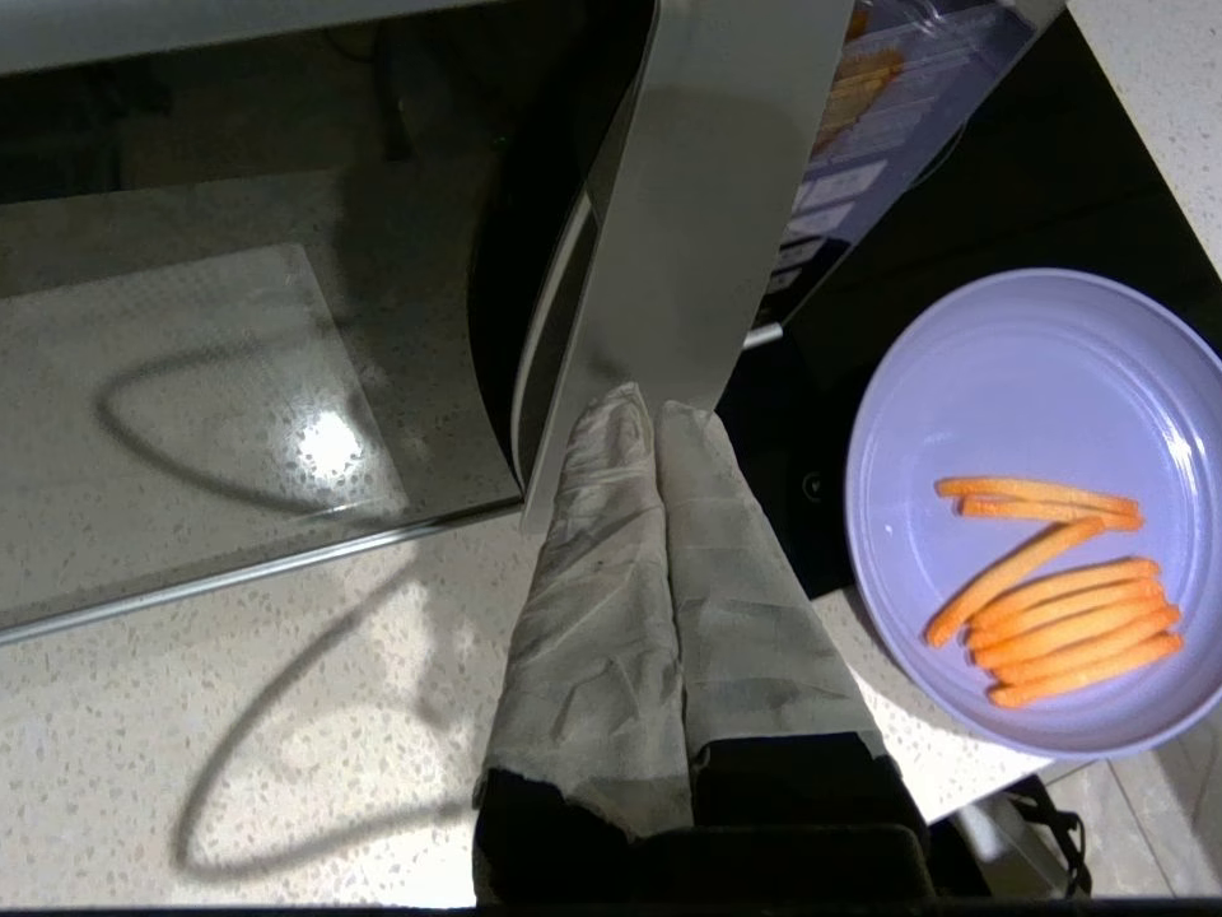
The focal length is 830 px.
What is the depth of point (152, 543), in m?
0.330
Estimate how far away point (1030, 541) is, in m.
0.353
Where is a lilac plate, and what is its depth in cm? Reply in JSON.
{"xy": [1045, 380], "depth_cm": 36.6}
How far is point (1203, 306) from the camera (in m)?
0.408
